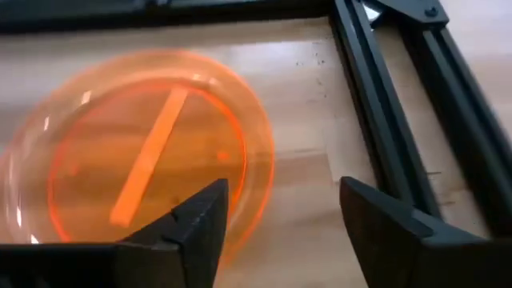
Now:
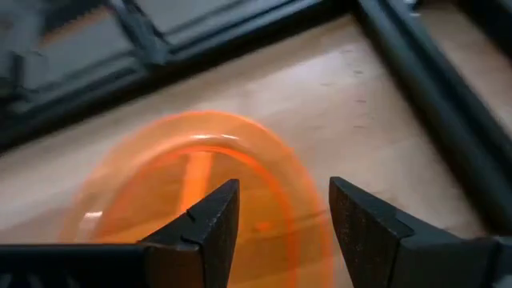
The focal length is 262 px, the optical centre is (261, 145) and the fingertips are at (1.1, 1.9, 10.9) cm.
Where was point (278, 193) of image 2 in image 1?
[240, 133]
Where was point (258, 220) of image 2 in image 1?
[218, 150]
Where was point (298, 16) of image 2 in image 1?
[286, 4]
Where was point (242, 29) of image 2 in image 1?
out of view
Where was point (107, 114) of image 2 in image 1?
[95, 34]
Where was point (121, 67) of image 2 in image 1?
out of view
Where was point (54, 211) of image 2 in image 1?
[16, 109]
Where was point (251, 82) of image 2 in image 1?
[238, 44]
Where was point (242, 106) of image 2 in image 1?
[226, 61]
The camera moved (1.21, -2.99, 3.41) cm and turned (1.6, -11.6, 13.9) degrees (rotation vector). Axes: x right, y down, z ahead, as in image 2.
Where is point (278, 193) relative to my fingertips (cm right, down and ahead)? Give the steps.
Same point in image 1: (240, 133)
Lens distortion: small
Corrected for the turn = (240, 133) rotated by (-1.6, 11.6, -13.9) degrees = (291, 139)
Shift in y = 139 - 193 = -54 px
Pixels from centre = 139 - 145 = -6 px
Depth = (focal length · move down - pixels from centre · move ahead) / shift = (262 · (-2.99) - (-6) · 3.41) / (-54) = (-783.38 - (-20.46)) / (-54) = -762.92 / (-54) = 14.1 cm
Right of the camera = (x - centre x) · depth / focal length = (278 - 261) · 14.1 / 262 = 0.9 cm
Down from the camera = (y - centre y) · depth / focal length = (193 - 145) · 14.1 / 262 = 2.6 cm
From the fingertips = (right, down, depth) - fingertips = (0.9, 2.6, 14.1) - (1.1, 1.9, 10.9) = (-0.2, 0.7, 3.2) cm
Between the fingers? no
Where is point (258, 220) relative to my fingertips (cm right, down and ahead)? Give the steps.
Same point in image 1: (218, 150)
Lens distortion: small
Corrected for the turn = (218, 150) rotated by (-1.6, 11.6, -13.9) degrees = (274, 161)
Shift in y = 161 - 220 = -59 px
Pixels from centre = 161 - 145 = 16 px
Depth = (focal length · move down - pixels from centre · move ahead) / shift = (262 · (-2.99) - 16 · 3.41) / (-59) = (-783.38 - 54.56) / (-59) = -837.94 / (-59) = 14.2 cm
Right of the camera = (x - centre x) · depth / focal length = (258 - 261) · 14.2 / 262 = -0.2 cm
Down from the camera = (y - centre y) · depth / focal length = (220 - 145) · 14.2 / 262 = 4.1 cm
From the fingertips = (right, down, depth) - fingertips = (-0.2, 4.1, 14.2) - (1.1, 1.9, 10.9) = (-1.3, 2.2, 3.3) cm
Between the fingers? no
